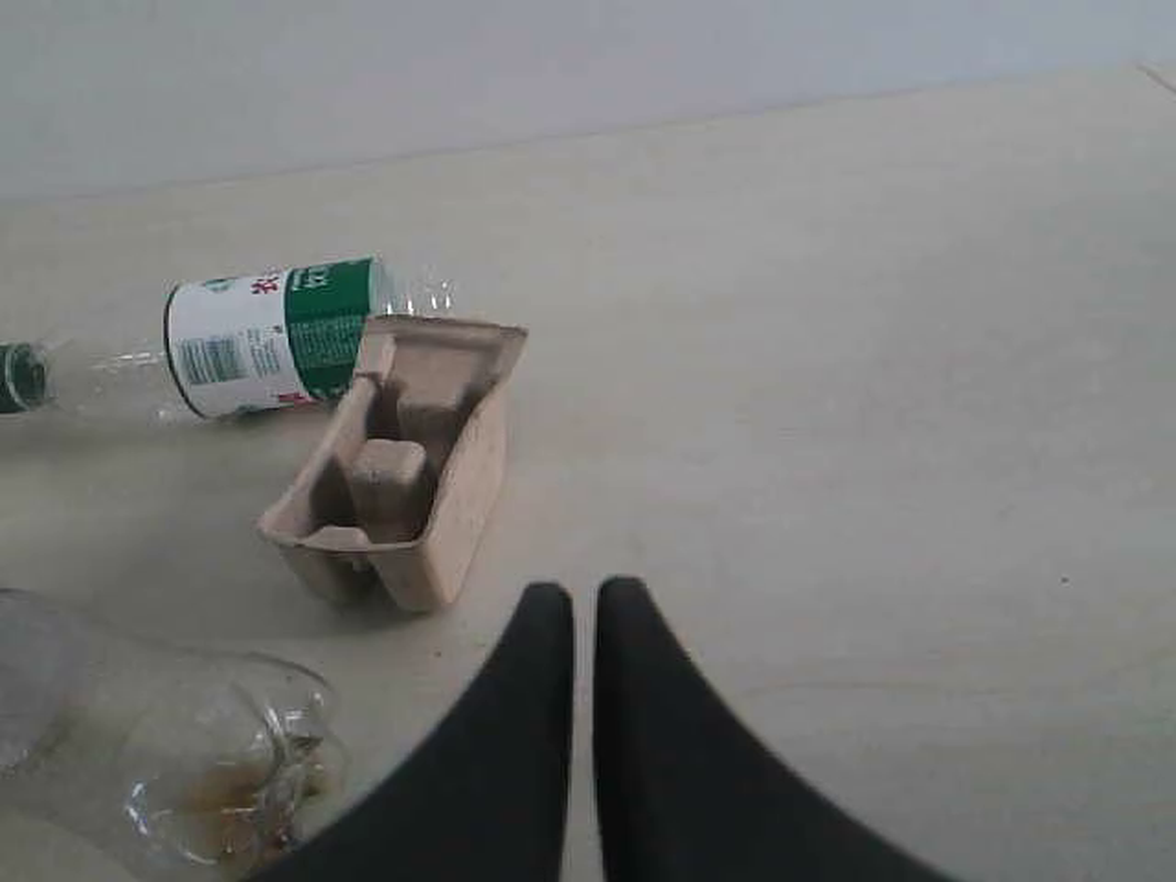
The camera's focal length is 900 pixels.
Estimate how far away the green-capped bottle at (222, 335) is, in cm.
41.0
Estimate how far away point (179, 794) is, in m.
0.256
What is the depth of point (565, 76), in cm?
62.6
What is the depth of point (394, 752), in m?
0.293
